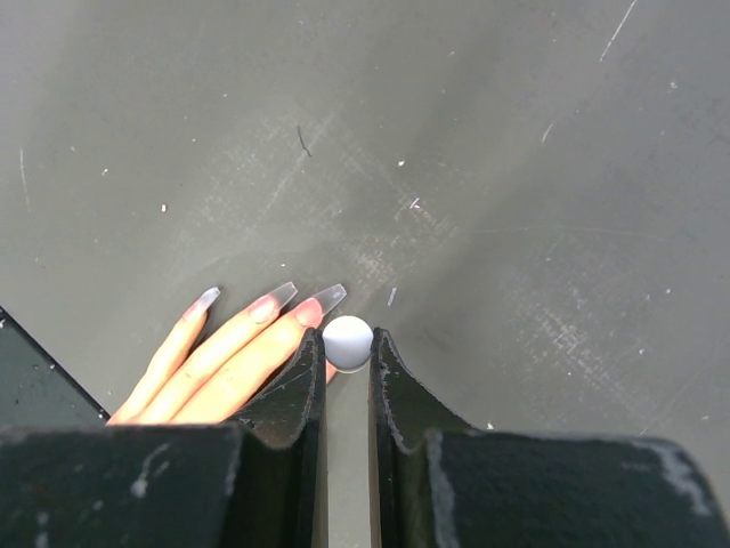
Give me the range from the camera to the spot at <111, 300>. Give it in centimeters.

around 21.9 cm

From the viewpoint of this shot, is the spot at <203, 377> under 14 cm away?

nope

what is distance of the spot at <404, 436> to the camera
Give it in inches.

around 2.7 in

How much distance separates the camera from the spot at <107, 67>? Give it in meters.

around 0.203 m

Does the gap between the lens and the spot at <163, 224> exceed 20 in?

nope

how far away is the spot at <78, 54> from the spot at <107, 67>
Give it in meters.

around 0.018 m

